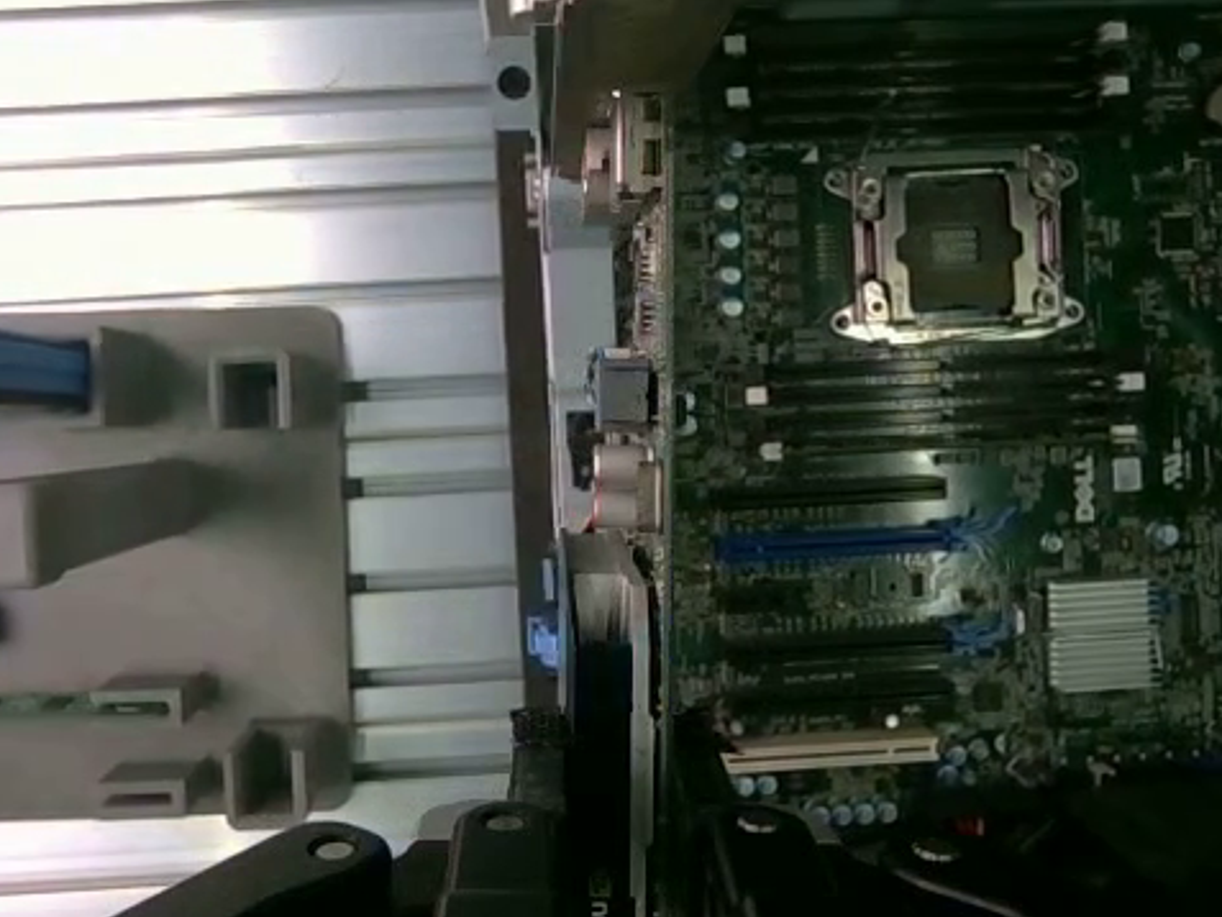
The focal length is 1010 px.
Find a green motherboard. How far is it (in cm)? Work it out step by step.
Location: (972, 285)
Edges: (960, 43), (994, 788)
Apparent size = √((994 - 960)² + (788 - 43)²) = 746 px
Actual size ≈ 29.9 cm
Depth = focal length × actual size / apparent size = 1010 × 29.9 / 746 = 40.5 cm
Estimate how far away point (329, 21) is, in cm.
41.3
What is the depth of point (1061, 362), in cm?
40.1
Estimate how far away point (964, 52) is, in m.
0.40
